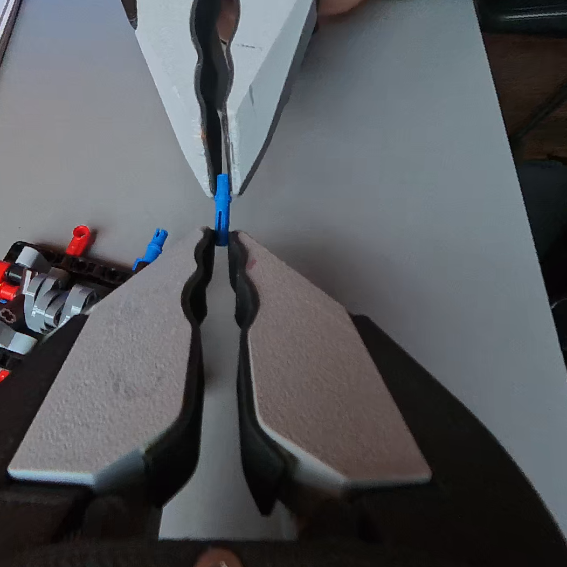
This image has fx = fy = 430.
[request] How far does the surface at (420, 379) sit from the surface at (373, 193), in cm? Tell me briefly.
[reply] I'd say 14.9 centimeters.
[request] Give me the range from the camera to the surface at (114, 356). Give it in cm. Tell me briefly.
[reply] 8.1 centimeters, roughly.
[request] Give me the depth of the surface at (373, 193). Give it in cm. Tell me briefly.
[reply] That's 21.9 centimeters.
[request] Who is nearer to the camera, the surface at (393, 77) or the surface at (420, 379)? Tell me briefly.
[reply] The surface at (420, 379) is closest.
